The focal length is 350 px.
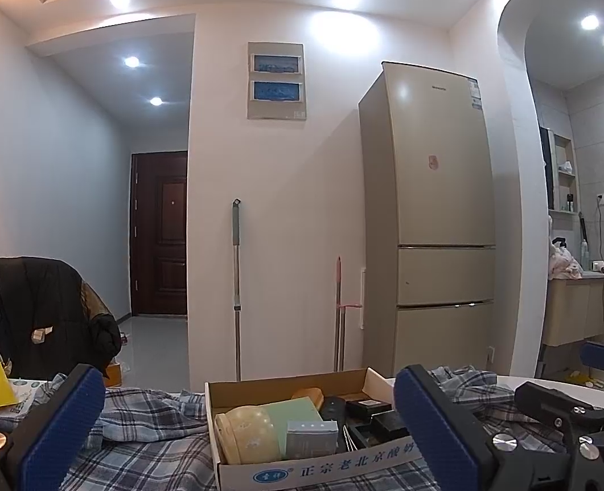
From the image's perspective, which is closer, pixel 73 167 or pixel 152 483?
pixel 152 483

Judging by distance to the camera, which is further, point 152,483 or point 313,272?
point 313,272

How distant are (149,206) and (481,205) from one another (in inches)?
155.02

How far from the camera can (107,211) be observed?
346.0 cm

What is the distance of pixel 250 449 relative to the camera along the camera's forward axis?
0.867 ft

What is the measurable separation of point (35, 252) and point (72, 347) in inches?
52.51

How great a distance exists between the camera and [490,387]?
415 millimetres

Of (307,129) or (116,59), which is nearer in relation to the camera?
(307,129)

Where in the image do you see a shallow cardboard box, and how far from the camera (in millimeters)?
(307,471), 275 millimeters

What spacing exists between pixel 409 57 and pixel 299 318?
1766mm

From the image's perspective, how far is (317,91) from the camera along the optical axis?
186.8 cm

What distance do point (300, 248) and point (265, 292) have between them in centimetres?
29.5

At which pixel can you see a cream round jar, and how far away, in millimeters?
[246, 430], 274 millimeters

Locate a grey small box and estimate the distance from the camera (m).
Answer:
[309,437], 0.281 m

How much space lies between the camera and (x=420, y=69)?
1.421m

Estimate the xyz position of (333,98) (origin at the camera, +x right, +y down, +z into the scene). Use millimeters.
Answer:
(199, -835, 1880)

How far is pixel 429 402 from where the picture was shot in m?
0.092

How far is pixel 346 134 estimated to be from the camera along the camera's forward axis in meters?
1.885

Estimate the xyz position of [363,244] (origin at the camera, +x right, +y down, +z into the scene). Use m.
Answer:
(0.334, -0.009, 1.879)

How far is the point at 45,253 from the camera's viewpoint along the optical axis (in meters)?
2.145
